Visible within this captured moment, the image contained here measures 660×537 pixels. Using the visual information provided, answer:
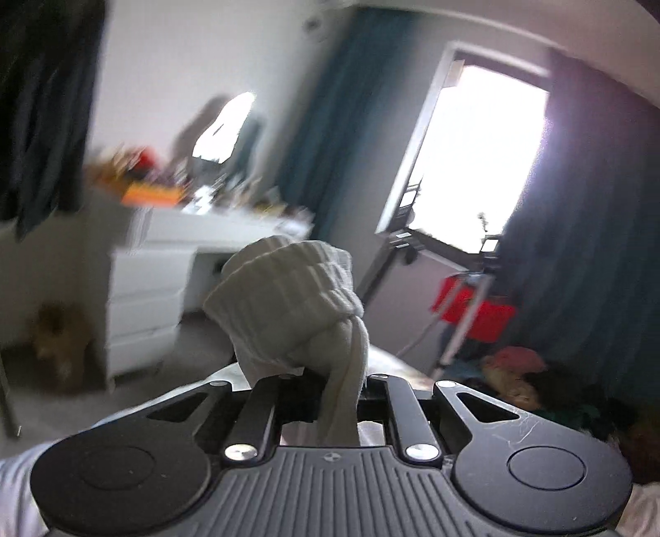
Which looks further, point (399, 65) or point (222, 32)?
point (399, 65)

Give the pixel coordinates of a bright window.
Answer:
[475,157]

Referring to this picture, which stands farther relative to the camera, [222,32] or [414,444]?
[222,32]

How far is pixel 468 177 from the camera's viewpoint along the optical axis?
175.2 centimetres

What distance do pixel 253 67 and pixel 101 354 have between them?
5.752ft

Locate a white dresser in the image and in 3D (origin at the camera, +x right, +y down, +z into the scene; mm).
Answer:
(156,265), at (-637, -20, 1012)

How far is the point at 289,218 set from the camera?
5.996ft

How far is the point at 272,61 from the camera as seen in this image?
1668 mm

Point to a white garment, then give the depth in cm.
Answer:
(289, 306), 10.0 cm

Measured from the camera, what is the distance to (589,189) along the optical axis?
1.248 metres

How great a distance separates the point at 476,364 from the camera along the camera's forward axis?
54.47 inches

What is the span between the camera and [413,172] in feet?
6.307

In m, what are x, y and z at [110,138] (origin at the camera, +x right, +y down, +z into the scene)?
(-1.012, -0.623, 1.074)

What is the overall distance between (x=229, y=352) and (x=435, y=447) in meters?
1.767

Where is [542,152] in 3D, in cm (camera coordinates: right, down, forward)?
(120.2, -68.2, 137.0)

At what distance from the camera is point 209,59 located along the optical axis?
4.313 feet

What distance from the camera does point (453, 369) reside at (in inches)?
51.14

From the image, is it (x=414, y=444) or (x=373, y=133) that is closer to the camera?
(x=414, y=444)

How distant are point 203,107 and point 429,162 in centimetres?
142.1

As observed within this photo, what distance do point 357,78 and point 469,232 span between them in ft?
4.481
